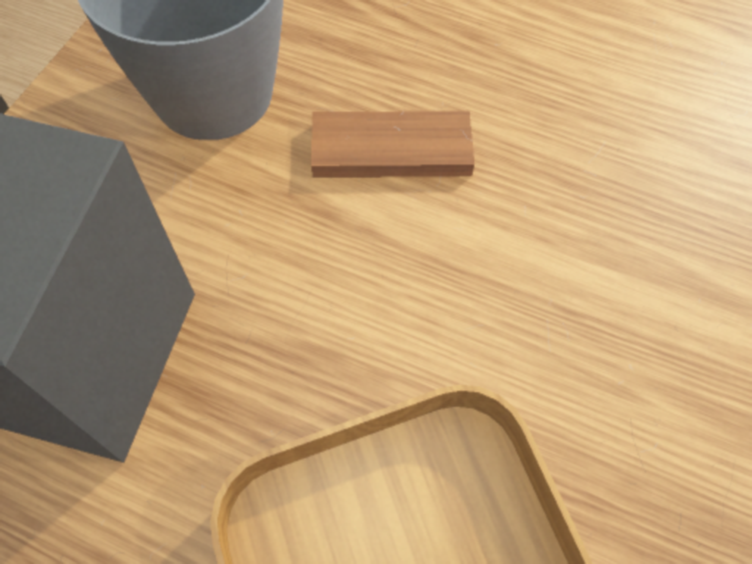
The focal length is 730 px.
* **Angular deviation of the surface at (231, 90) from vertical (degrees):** 11°
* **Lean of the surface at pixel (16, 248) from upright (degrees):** 90°
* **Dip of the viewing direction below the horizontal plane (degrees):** 63°
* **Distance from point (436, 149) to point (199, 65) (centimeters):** 9.3 centimeters
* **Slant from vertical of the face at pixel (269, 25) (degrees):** 8°
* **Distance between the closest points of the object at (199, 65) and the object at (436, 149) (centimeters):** 1.8 centimeters
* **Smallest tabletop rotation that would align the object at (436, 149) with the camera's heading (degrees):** 88°
